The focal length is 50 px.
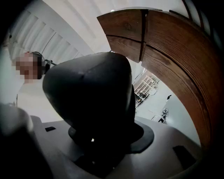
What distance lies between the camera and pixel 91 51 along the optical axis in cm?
109.7

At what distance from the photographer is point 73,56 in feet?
3.419

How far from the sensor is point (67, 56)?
0.923 metres

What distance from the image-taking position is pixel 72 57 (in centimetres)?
104.7
